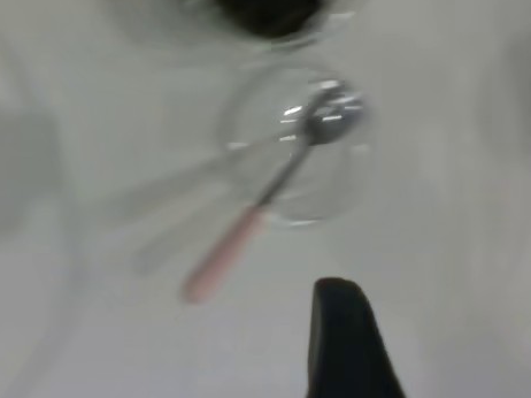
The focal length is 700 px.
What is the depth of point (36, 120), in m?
0.324
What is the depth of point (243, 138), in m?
0.370
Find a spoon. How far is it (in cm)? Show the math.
Position in the image: (337, 108)
Opposite edges: (184, 290), (350, 89)
Size in the image = √((350 − 184)² + (290 − 89)²) = 261 px
True size ≈ 14.4 cm
Depth = focal length × true size ÷ size in the image = 700 × 14.4 ÷ 261 = 38.6 cm
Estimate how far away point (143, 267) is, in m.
0.357
